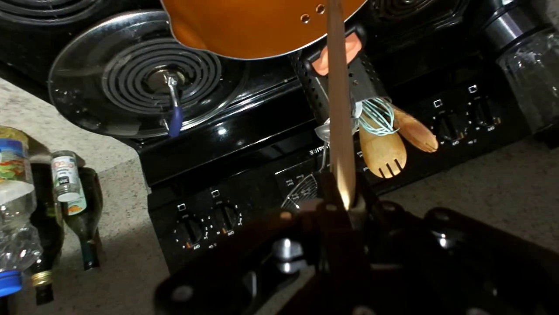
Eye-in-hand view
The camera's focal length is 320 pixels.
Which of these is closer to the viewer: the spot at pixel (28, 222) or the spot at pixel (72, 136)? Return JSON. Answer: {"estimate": "spot at pixel (28, 222)"}
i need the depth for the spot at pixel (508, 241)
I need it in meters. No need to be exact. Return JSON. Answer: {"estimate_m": 0.11}
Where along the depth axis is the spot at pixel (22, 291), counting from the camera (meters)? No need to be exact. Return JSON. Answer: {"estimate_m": 0.75}
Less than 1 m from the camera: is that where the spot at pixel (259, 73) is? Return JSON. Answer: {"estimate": true}
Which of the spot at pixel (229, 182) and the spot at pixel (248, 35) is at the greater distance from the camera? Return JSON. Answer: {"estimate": "spot at pixel (229, 182)"}
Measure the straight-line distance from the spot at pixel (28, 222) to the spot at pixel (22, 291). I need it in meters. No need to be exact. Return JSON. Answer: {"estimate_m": 0.36}
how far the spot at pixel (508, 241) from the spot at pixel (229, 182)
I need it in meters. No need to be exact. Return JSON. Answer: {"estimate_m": 0.56}
